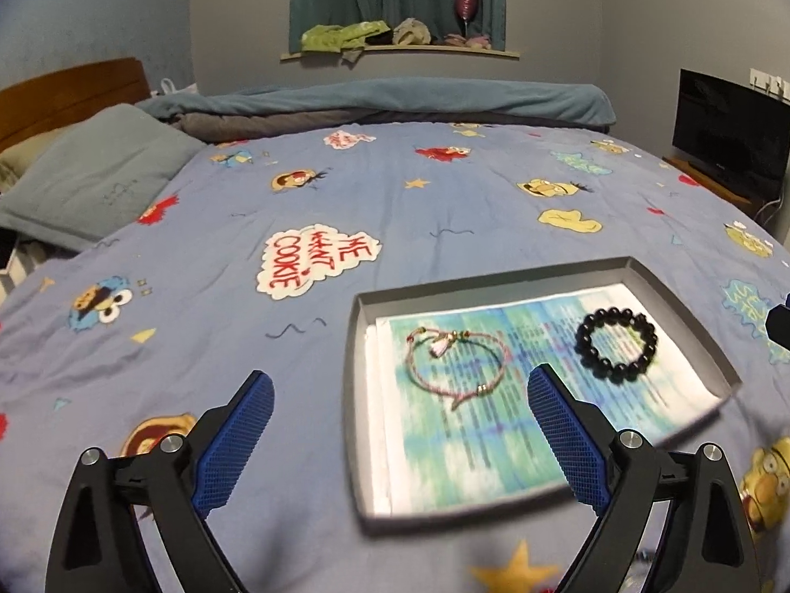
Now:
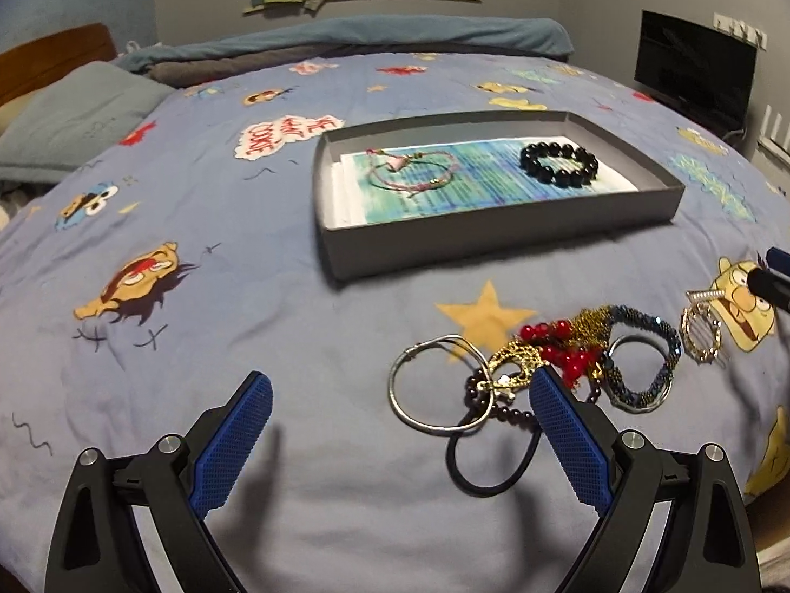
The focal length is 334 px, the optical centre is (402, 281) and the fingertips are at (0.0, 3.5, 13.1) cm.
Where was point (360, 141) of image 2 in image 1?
[399, 305]
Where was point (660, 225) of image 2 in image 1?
[709, 424]
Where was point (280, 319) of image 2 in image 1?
[314, 573]
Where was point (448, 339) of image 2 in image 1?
out of view
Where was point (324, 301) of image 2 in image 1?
[359, 553]
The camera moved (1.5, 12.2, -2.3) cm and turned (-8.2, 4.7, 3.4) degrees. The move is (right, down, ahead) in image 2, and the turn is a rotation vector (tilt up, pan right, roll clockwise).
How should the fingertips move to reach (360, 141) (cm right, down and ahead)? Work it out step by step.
In image 1: (399, 305)
Lens distortion: too large to triangulate
Estimated depth: about 31.7 cm
Right of the camera: about -4.3 cm
Down from the camera: about -14.2 cm
From the fingertips = (right, down, depth) - fingertips = (-4.3, -14.2, 31.7) - (0.0, 3.5, 13.1) = (-4.3, -17.7, 18.6) cm
If I closed now, would that point be between the fingertips? no
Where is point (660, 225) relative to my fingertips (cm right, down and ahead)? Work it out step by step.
In image 1: (709, 424)
Lens distortion: too large to triangulate
Estimated depth: about 21.7 cm
Right of the camera: about 21.8 cm
Down from the camera: about -4.8 cm
From the fingertips = (right, down, depth) - fingertips = (21.8, -4.8, 21.7) - (0.0, 3.5, 13.1) = (21.8, -8.3, 8.6) cm
If I closed now, would that point be between the fingertips? no
